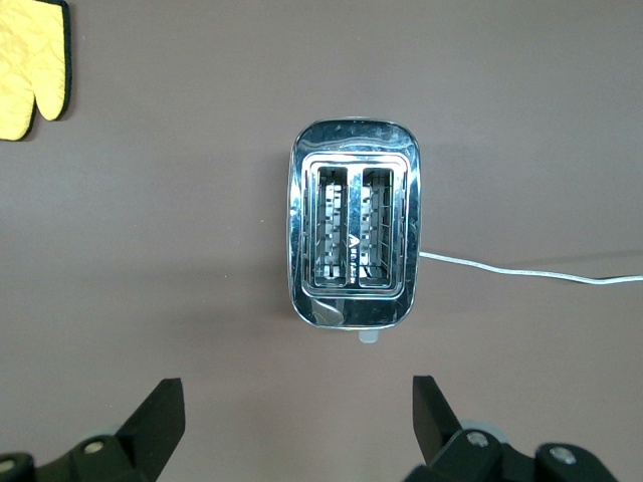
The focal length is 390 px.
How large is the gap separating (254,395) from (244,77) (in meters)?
0.522

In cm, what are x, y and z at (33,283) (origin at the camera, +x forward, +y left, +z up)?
(64.5, 48.6, -6.9)

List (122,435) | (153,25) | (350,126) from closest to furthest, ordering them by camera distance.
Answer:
(122,435) → (350,126) → (153,25)

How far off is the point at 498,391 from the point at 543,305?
0.529 feet

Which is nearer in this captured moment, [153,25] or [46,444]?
[153,25]

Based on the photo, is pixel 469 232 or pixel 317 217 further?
pixel 469 232

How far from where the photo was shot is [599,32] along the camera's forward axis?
1.928ft

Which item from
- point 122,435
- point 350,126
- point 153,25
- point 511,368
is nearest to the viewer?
point 122,435

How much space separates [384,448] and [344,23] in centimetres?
70.0

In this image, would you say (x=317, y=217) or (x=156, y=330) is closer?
(x=317, y=217)

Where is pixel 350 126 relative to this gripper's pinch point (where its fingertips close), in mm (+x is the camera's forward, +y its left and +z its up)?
(275, -40, 191)

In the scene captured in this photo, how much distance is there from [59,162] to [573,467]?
746mm

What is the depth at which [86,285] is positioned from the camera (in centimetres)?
64.5

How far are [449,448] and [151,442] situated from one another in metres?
0.090

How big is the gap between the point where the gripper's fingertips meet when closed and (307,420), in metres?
0.556

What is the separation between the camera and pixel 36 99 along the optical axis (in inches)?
23.60

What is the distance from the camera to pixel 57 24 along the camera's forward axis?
0.587m

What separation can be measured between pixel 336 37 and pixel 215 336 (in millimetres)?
519

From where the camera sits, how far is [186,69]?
60.8 cm

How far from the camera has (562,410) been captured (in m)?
0.650

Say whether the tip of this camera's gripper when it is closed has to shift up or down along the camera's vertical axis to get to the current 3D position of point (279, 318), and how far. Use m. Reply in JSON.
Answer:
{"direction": "down", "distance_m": 0.067}

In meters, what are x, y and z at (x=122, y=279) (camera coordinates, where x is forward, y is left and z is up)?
(0.643, 0.336, -0.062)

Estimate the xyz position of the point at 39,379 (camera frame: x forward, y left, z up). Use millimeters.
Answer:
(663, 490, -235)

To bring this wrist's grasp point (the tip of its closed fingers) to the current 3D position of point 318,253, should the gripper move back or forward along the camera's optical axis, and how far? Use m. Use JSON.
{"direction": "forward", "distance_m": 0.317}

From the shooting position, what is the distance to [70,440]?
2.213 feet

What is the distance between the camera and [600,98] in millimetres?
597

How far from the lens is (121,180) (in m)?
0.627
